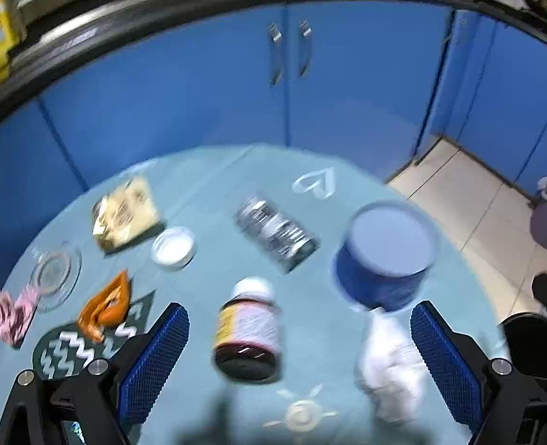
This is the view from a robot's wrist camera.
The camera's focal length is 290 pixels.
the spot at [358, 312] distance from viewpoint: 21 centimetres
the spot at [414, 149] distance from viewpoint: 113 centimetres
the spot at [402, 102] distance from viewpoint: 79 centimetres
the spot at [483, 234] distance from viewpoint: 94 centimetres
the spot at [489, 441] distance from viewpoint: 4 centimetres
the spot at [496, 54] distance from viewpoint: 81 centimetres
